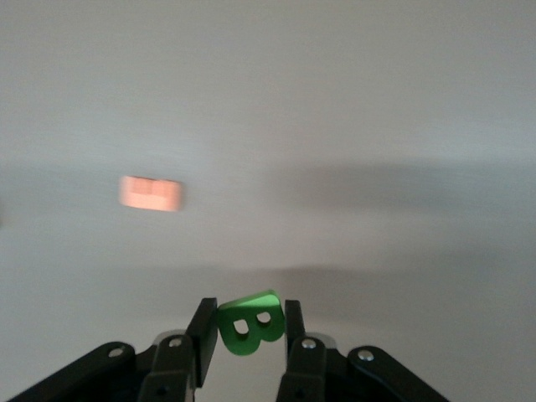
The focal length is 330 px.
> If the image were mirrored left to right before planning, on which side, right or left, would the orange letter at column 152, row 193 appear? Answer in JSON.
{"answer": "right"}
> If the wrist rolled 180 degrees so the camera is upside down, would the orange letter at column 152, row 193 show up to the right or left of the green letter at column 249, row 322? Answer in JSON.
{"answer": "right"}
